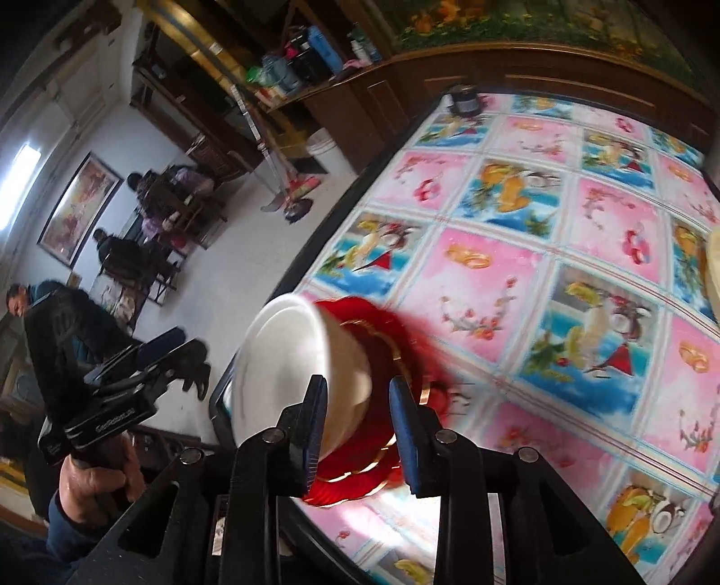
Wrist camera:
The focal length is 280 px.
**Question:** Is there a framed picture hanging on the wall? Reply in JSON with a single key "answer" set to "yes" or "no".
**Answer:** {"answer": "yes"}

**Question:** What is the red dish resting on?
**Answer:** the patterned tablecloth

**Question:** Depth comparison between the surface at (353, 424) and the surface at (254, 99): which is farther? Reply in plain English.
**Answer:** In this photo, of the surface at (353, 424) and the surface at (254, 99), the more distant one is the surface at (254, 99).

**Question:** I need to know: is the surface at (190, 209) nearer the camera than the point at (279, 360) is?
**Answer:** No

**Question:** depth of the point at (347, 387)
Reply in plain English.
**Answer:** Relative to the camera, the point at (347, 387) sits at a depth of 0.6ft.

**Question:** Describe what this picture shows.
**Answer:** A black gripper is held near a white bowl and a red dish on a table with a colourful patterned cloth, with people sitting in the room behind.

